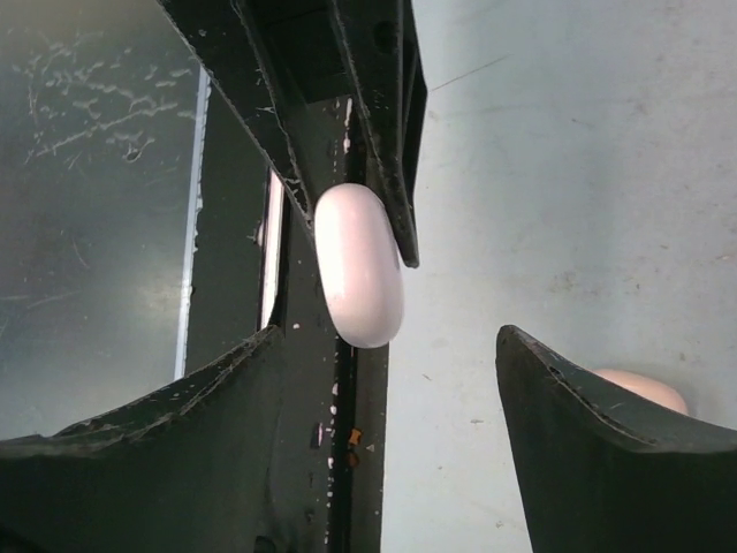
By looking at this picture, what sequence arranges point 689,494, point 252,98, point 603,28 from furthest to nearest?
point 603,28
point 252,98
point 689,494

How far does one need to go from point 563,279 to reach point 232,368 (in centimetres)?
22.7

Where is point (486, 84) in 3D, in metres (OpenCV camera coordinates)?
(0.076, -0.123, 0.314)

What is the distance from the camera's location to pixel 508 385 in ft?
0.432

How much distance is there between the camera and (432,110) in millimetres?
325

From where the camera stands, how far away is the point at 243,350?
4.85 inches

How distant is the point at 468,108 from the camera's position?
1.037ft

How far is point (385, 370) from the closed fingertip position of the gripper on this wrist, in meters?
0.179

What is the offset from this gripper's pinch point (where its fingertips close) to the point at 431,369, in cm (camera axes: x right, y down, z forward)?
(3.3, 3.9, 15.6)

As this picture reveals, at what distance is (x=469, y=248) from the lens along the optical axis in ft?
1.003

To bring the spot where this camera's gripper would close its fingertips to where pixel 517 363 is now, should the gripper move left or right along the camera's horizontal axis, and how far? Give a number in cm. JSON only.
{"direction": "right", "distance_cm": 3.0}

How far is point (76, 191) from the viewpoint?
0.423 meters

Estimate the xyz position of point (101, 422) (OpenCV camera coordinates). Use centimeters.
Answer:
(-4.4, 2.4, 8.3)

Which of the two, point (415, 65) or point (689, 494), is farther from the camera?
point (415, 65)

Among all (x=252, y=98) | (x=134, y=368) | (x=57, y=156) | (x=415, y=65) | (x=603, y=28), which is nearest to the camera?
(x=252, y=98)

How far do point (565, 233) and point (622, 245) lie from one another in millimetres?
32

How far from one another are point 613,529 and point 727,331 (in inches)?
9.47

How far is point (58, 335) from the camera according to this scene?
41.2 cm

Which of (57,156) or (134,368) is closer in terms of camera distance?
(134,368)

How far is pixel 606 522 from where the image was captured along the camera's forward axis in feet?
0.230

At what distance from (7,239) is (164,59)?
21.2 cm

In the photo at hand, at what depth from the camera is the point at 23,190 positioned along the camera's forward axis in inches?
17.59

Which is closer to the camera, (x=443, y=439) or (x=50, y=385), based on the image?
(x=443, y=439)

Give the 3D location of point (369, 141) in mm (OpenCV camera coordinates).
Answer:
(0, -43, 159)

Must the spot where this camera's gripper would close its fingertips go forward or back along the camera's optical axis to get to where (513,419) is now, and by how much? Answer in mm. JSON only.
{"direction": "back", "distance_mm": 23}

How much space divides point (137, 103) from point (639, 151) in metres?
0.376

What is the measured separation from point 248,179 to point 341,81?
0.593 feet
